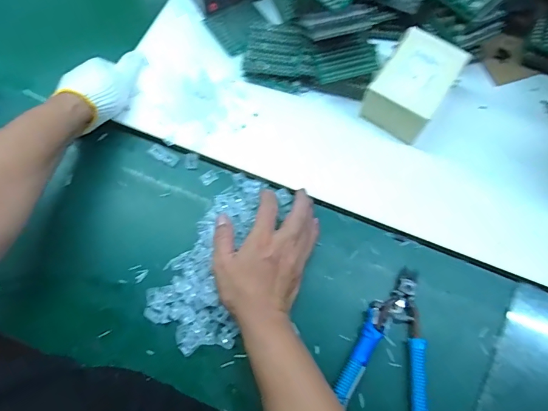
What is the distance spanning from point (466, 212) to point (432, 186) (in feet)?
0.177

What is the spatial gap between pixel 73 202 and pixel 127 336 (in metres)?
0.193

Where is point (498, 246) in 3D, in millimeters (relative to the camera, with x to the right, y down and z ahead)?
(284, 52, 504)

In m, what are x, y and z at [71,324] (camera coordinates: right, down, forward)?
(-0.245, 0.143, 0.480)

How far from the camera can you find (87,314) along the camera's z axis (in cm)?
48.4

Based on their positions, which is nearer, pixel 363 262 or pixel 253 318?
pixel 253 318

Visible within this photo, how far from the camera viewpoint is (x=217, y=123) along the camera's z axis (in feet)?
1.817

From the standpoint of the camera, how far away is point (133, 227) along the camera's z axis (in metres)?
0.520

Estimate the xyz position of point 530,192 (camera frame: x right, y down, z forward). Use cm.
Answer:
(34.3, -1.7, 53.3)

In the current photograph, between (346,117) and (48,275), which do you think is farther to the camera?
(346,117)

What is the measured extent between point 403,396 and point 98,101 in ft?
1.691

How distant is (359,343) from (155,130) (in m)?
0.383

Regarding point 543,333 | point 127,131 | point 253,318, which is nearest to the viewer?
point 253,318

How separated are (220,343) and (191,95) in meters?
0.335

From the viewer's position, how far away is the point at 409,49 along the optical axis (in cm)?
52.6

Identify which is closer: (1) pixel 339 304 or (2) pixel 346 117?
(1) pixel 339 304

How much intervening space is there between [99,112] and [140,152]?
0.232 feet

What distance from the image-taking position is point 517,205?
0.525m

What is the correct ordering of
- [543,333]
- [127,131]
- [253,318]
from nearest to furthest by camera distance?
[253,318] → [543,333] → [127,131]

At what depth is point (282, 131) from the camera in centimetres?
56.7

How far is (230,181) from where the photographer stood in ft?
1.770

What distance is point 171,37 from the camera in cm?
60.2

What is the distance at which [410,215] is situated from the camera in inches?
20.61
